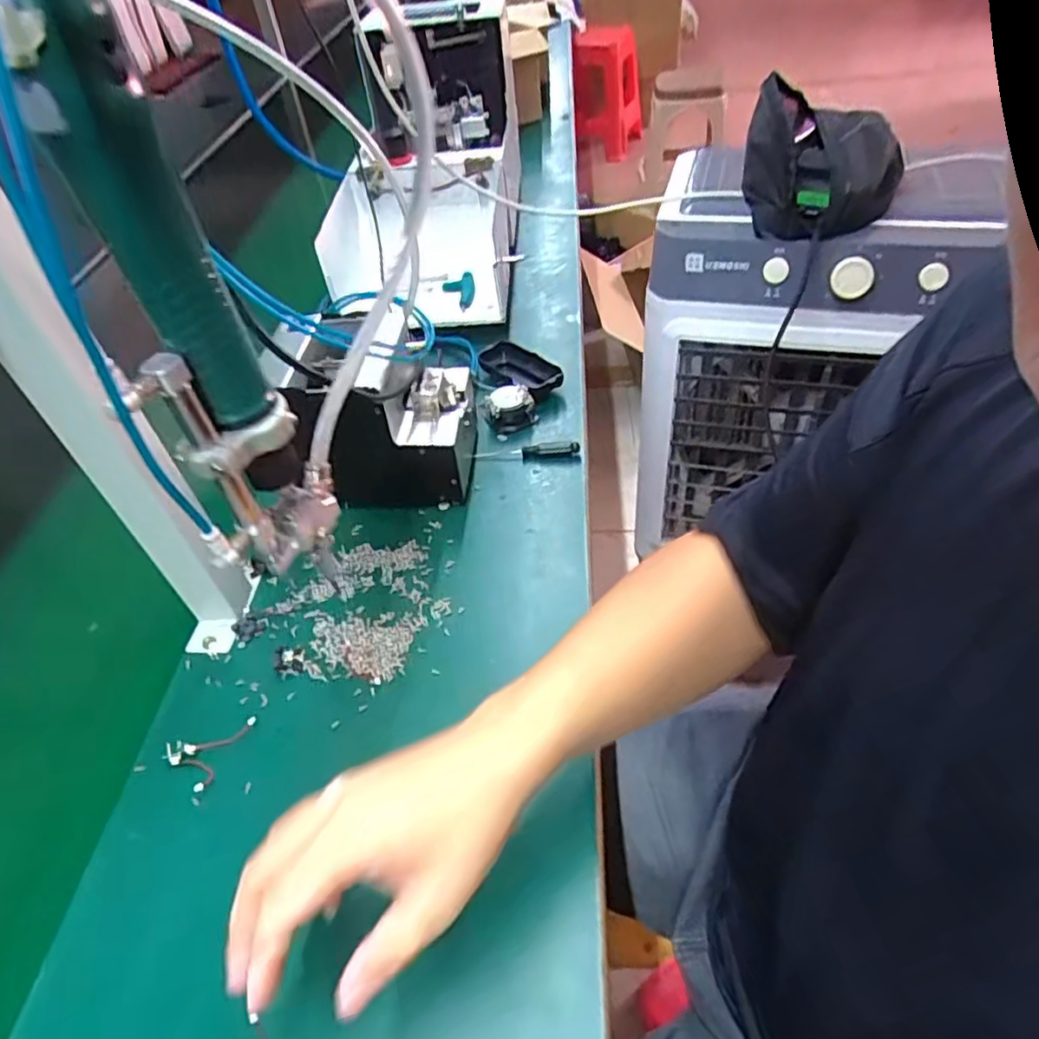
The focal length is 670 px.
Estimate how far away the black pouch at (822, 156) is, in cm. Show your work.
Endpoints: (776, 72), (776, 240)
True size ~ 17.8 cm
Size in the image = 240 - 72 = 168 px
Depth = focal length * true size / size in the image = 670 * 17.8 / 168 = 71.0 cm
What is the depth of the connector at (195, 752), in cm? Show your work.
Endpoints: (168, 764), (256, 716)
True size ~ 7.6 cm
Size in the image = sqrt((256 - 168)**2 + (764 - 716)**2) = 100 px
Depth = focal length * true size / size in the image = 670 * 7.6 / 100 = 50.9 cm
